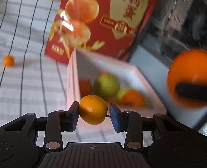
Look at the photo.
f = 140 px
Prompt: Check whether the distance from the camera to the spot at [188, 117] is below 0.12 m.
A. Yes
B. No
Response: B.

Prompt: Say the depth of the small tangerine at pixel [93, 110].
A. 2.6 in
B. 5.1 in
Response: B.

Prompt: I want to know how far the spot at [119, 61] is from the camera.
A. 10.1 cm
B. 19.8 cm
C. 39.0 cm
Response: C.

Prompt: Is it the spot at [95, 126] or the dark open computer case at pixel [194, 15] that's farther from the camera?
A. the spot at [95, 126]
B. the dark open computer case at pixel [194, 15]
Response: B.

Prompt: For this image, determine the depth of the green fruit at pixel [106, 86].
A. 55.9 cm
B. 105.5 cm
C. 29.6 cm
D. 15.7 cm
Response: C.

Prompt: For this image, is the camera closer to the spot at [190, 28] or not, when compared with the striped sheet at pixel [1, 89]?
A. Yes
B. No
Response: B.

